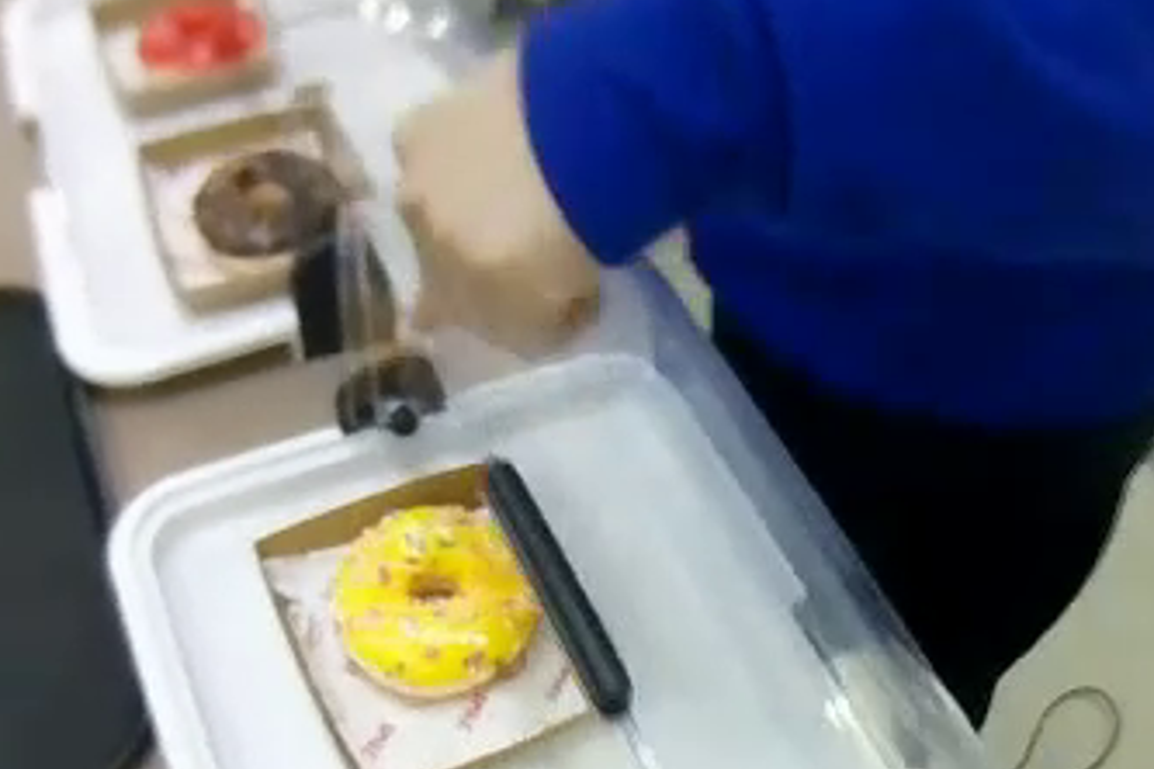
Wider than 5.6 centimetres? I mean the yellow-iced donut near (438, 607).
Yes
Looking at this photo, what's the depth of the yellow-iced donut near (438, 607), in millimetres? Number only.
544
